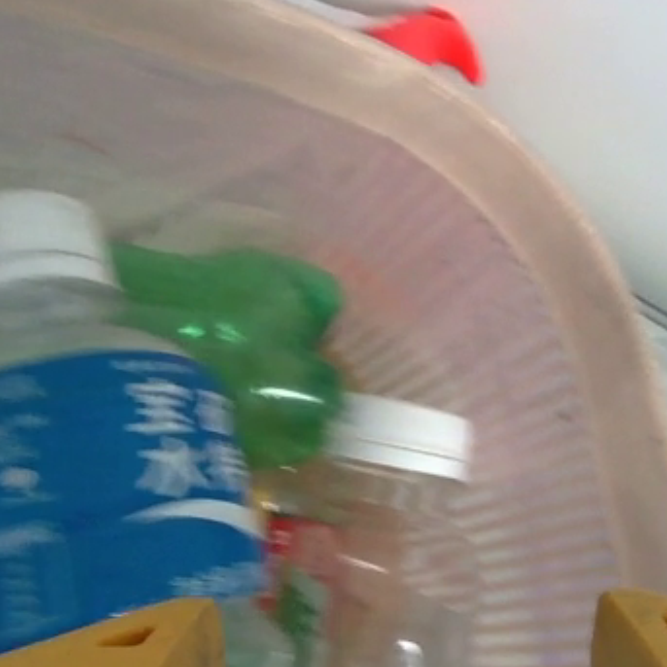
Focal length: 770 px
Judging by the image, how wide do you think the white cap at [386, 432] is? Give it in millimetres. 16 mm.
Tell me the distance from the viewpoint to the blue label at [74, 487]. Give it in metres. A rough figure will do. 0.12 m.
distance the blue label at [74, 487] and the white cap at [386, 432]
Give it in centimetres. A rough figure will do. 9 cm.
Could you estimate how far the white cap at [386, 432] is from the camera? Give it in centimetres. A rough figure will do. 20 cm.
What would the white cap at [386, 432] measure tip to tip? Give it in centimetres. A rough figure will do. 4 cm.
